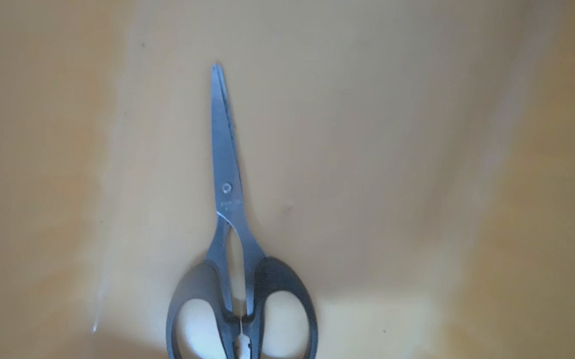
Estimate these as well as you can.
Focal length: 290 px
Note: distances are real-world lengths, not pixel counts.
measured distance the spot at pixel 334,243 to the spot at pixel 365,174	0.03 metres
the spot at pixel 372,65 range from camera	0.12 metres
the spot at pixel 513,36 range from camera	0.12 metres
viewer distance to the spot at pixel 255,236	0.12 metres
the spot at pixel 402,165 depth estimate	0.12 metres
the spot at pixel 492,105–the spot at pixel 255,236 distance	0.10 metres
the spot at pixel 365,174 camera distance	0.12 metres
